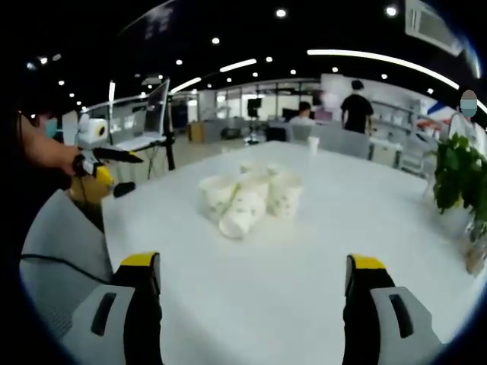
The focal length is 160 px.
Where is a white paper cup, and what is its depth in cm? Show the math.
Pixel: (217, 193)
Endpoints: (205, 201), (233, 194)
Size in pixels = √((233 − 205)² + (201 − 194)²) = 29 px
Actual size ≈ 6.0 cm
Depth = focal length × actual size / size in pixels = 160 × 6.0 / 29 = 33.1 cm
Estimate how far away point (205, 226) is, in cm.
32.8
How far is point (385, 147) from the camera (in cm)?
181.5
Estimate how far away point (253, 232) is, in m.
0.31
